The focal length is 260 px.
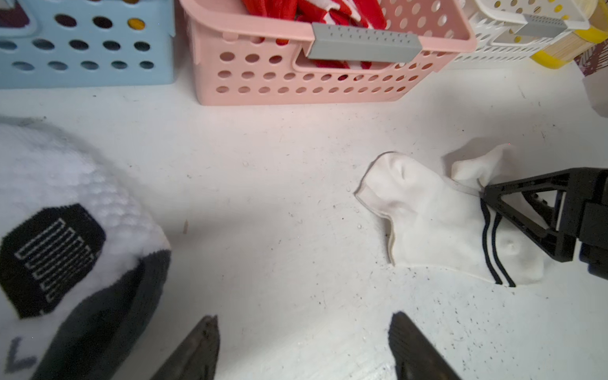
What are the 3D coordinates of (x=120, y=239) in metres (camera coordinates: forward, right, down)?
(0.128, -0.089, 0.022)

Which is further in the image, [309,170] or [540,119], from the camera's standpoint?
[540,119]

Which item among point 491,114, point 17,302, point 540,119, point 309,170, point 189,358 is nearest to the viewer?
point 189,358

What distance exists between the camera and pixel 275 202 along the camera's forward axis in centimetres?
19.2

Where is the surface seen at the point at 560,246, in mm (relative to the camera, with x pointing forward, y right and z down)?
(200, 190, 39)

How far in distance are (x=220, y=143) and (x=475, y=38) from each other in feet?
0.674

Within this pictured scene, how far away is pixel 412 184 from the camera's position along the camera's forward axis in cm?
24.0

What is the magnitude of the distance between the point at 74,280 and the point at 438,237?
248mm

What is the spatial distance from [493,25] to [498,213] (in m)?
0.169

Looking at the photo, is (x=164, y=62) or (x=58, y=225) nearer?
(x=58, y=225)

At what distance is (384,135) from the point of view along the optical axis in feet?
0.825

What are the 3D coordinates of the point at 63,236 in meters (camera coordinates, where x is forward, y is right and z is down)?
(0.135, -0.123, 0.022)

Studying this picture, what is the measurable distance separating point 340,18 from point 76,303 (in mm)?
246

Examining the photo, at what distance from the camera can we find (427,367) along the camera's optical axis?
0.072m

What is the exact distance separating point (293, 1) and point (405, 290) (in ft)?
0.785

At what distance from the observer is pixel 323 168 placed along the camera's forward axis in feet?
0.706

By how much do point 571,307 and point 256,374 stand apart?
0.311m

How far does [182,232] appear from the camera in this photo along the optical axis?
0.165 metres

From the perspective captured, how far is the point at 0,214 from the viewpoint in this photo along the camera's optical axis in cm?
12.8

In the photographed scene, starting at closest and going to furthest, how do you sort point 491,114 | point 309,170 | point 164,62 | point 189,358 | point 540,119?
point 189,358, point 164,62, point 309,170, point 491,114, point 540,119

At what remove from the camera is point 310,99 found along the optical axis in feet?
0.712

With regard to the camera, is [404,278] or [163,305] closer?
[163,305]

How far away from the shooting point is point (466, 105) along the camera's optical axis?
1.023 ft
